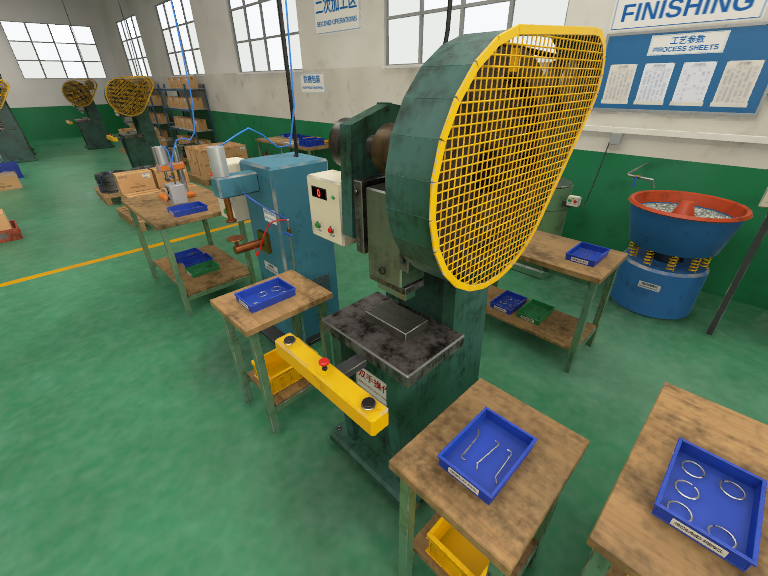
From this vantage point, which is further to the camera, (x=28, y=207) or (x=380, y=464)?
(x=28, y=207)

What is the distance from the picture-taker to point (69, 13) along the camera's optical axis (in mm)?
12548

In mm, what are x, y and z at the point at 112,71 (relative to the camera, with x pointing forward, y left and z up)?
(13822, 10218, 8148)

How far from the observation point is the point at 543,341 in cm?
277.4

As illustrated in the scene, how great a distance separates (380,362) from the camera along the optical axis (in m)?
1.387

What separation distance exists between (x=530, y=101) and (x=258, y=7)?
7.808 metres

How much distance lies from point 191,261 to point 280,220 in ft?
6.150

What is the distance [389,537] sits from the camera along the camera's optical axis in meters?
1.597

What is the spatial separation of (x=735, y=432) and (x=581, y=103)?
1094 millimetres

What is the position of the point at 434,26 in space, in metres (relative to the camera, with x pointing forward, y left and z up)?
(4.410, -0.606, 3.140)

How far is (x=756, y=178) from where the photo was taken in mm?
2888

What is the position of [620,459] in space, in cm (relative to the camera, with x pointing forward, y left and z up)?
(191.1, -123.0, -89.2)

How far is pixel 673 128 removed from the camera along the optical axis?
10.286ft

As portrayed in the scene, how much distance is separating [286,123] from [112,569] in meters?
7.233

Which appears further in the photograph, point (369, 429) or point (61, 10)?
point (61, 10)

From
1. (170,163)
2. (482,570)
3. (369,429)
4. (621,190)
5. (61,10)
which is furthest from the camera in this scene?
(61,10)

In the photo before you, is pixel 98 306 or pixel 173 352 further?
pixel 98 306

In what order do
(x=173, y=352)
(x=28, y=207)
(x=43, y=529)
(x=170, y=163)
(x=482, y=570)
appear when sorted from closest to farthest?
(x=482, y=570) → (x=43, y=529) → (x=173, y=352) → (x=170, y=163) → (x=28, y=207)

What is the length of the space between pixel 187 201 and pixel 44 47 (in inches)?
606.27

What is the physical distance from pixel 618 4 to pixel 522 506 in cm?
399.8

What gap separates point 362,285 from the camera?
3.561 meters

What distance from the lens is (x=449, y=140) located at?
2.723ft

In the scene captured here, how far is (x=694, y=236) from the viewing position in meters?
2.602
